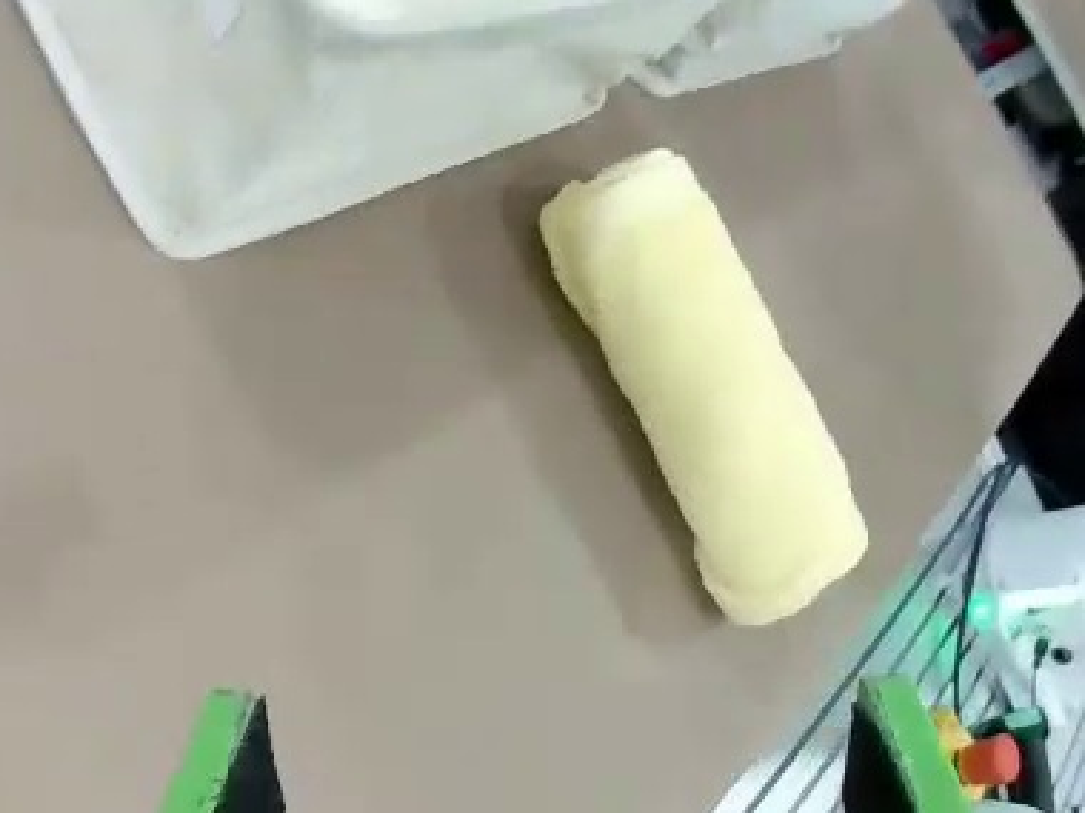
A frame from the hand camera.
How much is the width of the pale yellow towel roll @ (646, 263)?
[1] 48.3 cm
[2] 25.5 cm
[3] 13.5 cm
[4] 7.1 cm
[4]
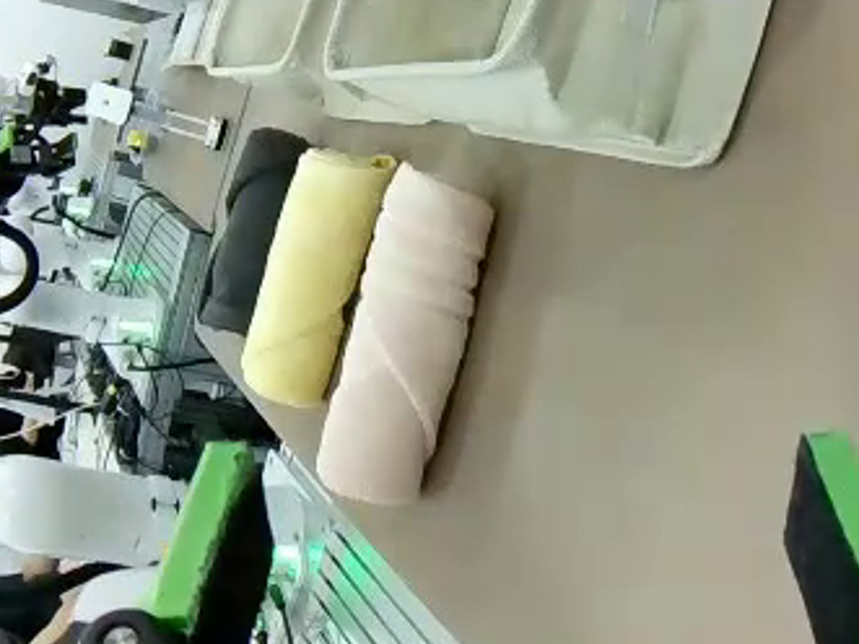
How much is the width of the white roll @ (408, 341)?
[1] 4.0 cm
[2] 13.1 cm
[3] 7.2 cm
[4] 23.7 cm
[3]
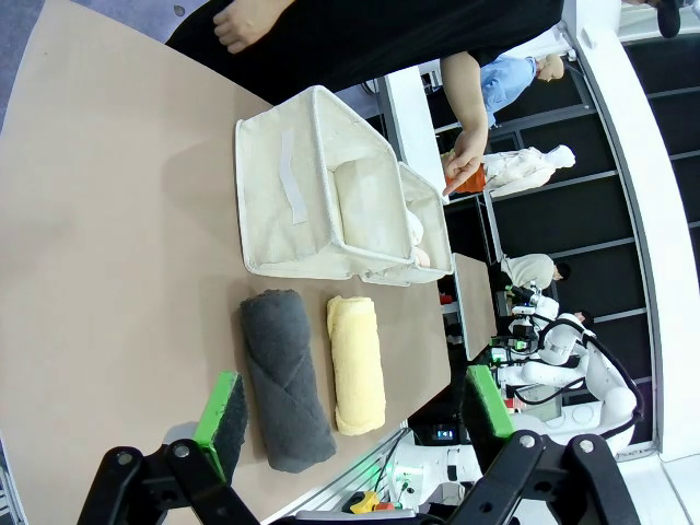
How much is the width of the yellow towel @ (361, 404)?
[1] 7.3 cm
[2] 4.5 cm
[1]
